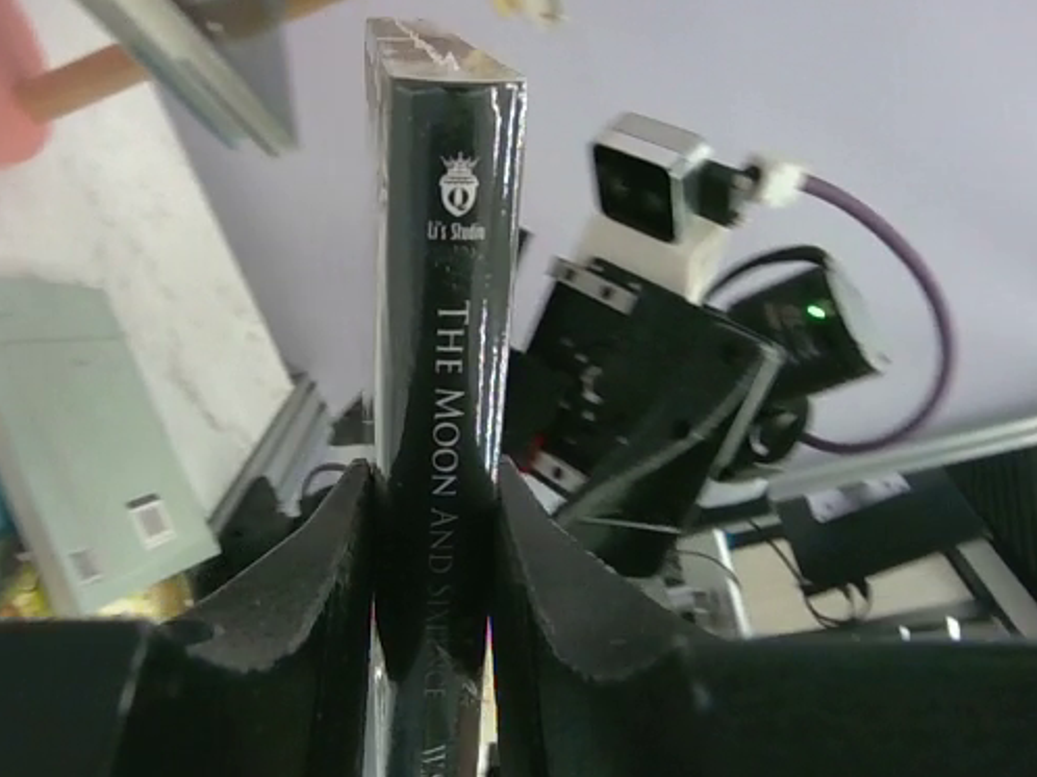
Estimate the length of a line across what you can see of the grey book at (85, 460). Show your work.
True size ≈ 21.8 cm
Edge pixels: (5, 279), (142, 590)
Size in the image = √((142 - 5)² + (590 - 279)²) = 340 px
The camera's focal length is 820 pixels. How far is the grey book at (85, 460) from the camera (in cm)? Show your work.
Depth = focal length · true size / size in the image = 820 · 21.8 / 340 = 52.6 cm
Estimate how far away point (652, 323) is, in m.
0.321
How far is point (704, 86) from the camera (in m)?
0.783
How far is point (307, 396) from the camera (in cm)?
94.8
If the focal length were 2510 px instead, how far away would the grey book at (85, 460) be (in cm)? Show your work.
Depth = focal length · true size / size in the image = 2510 · 21.8 / 340 = 160.9 cm
